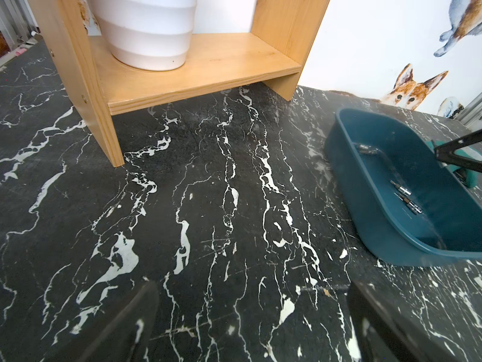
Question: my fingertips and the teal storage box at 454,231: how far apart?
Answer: About 330 millimeters.

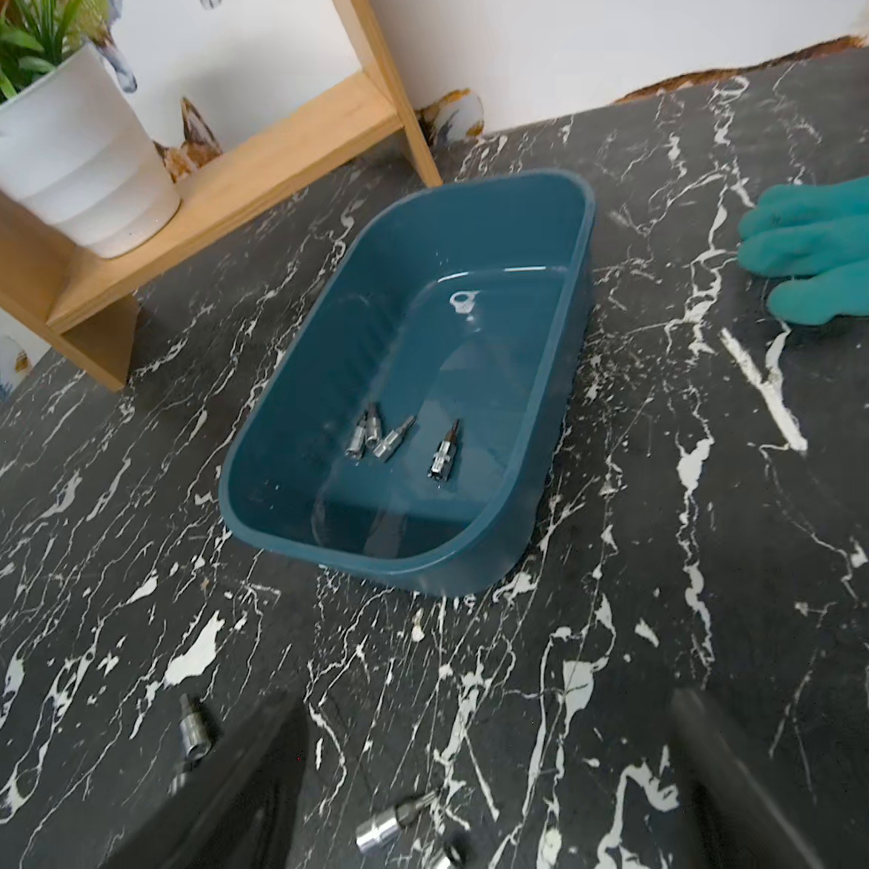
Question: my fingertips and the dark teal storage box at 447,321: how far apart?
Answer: About 295 millimeters.

